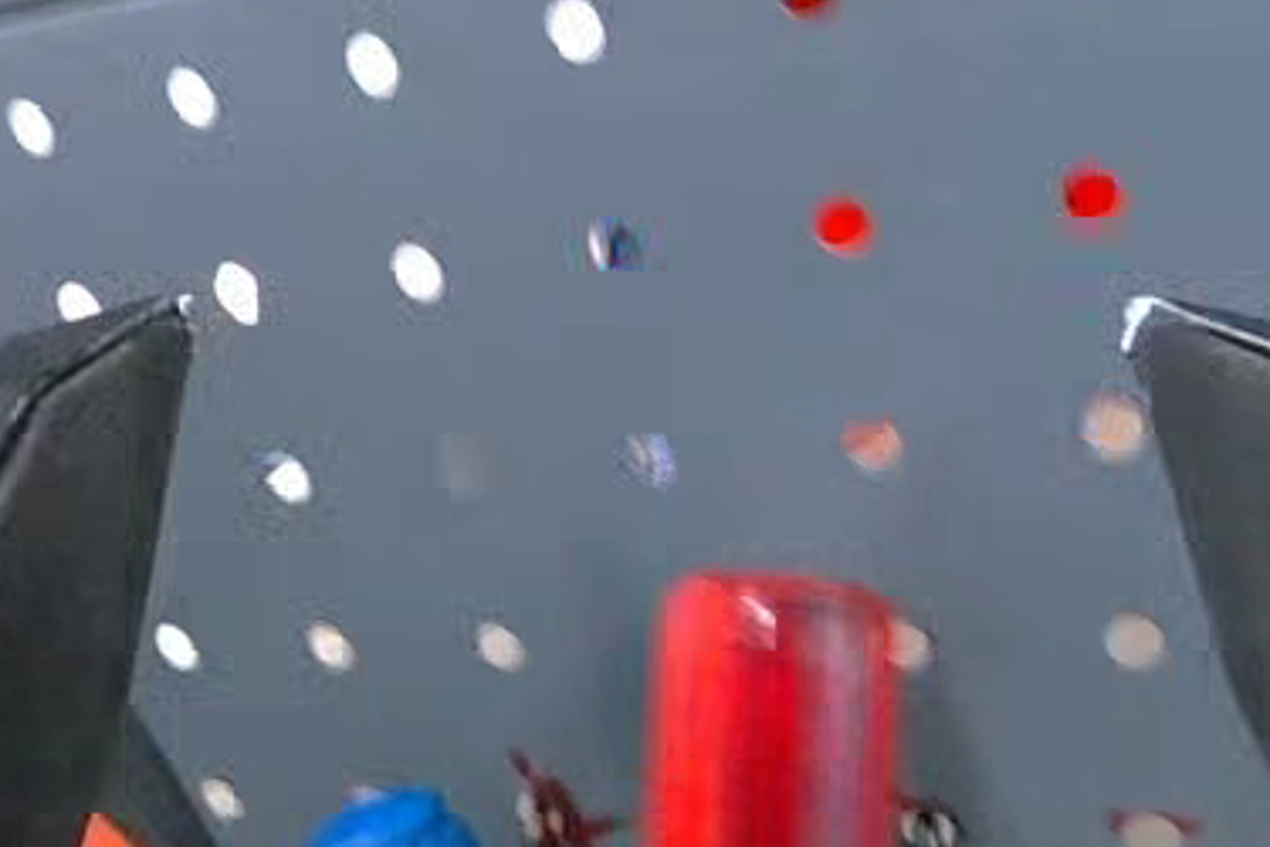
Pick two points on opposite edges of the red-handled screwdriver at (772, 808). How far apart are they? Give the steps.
Physical size ≈ 2.8 cm
Edge pixels: (643, 802), (894, 815)
Apparent size = √((894 − 643)² + (815 − 802)²) = 251 px
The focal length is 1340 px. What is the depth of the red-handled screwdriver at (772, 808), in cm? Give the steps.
Depth = focal length × physical size ÷ apparent size = 1340 × 2.8 ÷ 251 = 14.9 cm
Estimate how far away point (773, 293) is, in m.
0.15
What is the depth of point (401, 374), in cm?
17.3
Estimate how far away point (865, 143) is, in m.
0.15
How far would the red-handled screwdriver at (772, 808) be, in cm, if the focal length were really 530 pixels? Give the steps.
Depth = focal length × physical size ÷ apparent size = 530 × 2.8 ÷ 251 = 5.9 cm
